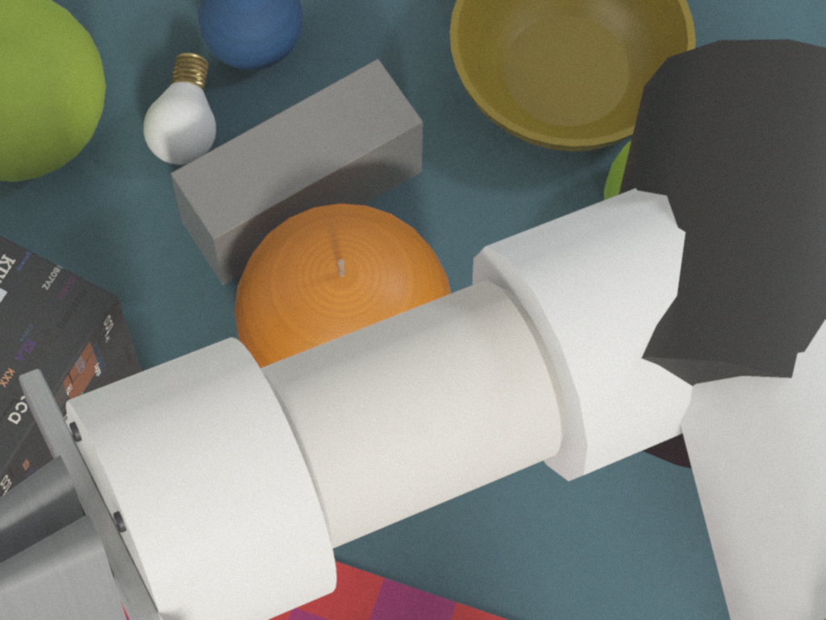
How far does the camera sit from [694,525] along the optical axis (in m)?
0.786

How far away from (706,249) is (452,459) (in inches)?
3.17

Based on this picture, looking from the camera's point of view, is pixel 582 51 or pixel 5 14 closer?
pixel 5 14

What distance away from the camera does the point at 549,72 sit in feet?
2.803

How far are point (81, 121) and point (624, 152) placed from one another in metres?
0.212

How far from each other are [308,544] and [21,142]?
0.357 m

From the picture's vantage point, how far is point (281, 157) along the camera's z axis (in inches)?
31.20

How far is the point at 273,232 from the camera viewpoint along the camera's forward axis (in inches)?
30.15

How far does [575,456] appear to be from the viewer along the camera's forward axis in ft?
1.681

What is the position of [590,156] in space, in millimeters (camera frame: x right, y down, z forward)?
(73, -63, 844)

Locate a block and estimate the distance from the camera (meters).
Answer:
(299, 165), 0.791 meters

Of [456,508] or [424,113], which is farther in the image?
[424,113]

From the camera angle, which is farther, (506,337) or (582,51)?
(582,51)

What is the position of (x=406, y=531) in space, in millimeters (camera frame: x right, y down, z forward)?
(-2, 85, 784)

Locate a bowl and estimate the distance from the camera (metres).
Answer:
(565, 64), 0.856 metres

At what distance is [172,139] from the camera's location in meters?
0.818

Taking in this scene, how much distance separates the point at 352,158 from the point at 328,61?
8.2cm

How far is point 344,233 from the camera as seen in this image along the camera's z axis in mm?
750

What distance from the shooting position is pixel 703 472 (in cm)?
49.8
